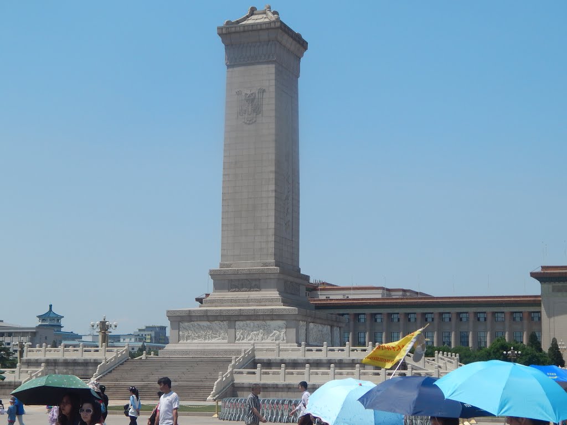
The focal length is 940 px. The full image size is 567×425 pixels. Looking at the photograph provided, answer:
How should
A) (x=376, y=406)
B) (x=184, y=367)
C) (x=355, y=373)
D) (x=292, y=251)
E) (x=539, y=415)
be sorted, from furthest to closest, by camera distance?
(x=292, y=251)
(x=184, y=367)
(x=355, y=373)
(x=376, y=406)
(x=539, y=415)

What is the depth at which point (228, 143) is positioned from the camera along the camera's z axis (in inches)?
2301

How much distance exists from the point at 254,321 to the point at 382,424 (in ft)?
135

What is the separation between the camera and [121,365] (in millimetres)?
51562

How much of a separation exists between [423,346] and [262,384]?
2790 centimetres

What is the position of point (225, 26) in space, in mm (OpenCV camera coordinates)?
(-3659, -11748, 59219)

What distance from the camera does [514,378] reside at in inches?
439

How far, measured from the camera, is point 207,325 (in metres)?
55.1

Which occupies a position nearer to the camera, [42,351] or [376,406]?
[376,406]

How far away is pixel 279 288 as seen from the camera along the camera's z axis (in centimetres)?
5612

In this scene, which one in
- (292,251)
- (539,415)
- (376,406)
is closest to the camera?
(539,415)

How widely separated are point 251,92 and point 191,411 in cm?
2520

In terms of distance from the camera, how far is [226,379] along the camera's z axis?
45312 millimetres

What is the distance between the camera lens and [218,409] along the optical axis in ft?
132

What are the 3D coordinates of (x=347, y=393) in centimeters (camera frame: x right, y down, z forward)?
(94, 265, 1374)

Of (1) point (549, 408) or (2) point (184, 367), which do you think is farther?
(2) point (184, 367)

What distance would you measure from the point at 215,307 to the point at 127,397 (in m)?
10.6

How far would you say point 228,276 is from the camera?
56.7m

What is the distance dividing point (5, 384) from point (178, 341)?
1044cm

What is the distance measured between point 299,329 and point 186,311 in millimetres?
6863

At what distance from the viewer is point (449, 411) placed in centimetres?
1214

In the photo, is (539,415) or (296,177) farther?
(296,177)

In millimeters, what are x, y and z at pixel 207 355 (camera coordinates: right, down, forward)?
(-4309, 8101, 53000)
